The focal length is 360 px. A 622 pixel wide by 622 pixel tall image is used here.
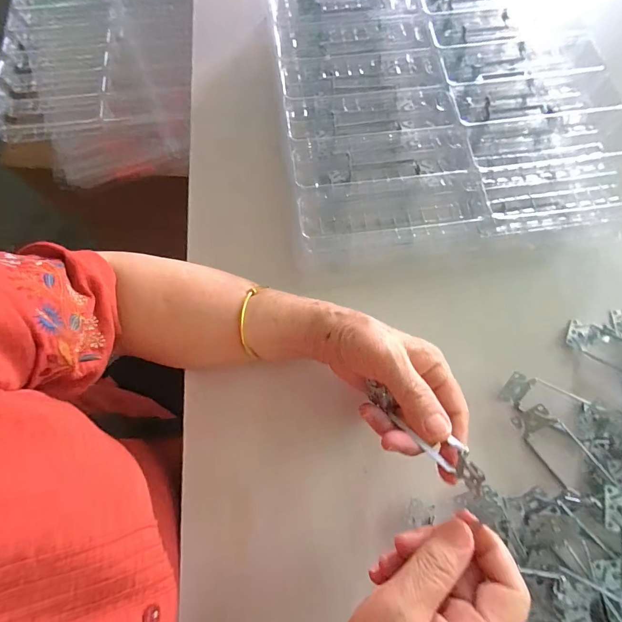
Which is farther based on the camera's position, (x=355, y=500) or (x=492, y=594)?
(x=355, y=500)

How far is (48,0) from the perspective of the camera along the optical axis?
643mm

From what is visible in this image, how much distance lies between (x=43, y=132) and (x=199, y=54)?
27.7 centimetres

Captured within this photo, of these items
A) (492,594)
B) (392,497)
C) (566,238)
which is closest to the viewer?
(492,594)

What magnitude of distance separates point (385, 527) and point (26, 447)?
0.274 metres

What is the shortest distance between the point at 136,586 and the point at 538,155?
490mm

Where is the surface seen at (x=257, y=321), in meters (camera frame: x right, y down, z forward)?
(-0.046, 0.009, 0.321)

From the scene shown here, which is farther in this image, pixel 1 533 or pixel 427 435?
pixel 427 435

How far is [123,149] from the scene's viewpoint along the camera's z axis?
1.970 feet

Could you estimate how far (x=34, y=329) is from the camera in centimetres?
24.3

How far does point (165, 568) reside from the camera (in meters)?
0.252

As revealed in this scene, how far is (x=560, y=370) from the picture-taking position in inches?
14.51

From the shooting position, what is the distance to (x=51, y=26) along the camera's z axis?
62.2cm

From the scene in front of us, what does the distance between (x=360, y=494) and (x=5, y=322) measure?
30.1cm

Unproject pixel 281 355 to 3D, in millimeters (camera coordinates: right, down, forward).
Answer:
(-27, 40, 335)

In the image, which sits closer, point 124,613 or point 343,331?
point 124,613

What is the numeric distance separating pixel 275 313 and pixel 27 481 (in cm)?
19.0

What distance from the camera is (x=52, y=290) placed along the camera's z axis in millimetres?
266

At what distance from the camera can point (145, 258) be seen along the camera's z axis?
345 mm

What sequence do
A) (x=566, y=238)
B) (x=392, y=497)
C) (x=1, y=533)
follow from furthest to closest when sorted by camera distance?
(x=566, y=238)
(x=392, y=497)
(x=1, y=533)

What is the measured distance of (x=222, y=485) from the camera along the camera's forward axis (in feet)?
1.133

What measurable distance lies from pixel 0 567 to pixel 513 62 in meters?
0.589

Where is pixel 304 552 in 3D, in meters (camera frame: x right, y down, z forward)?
(-0.005, 0.210, 0.326)
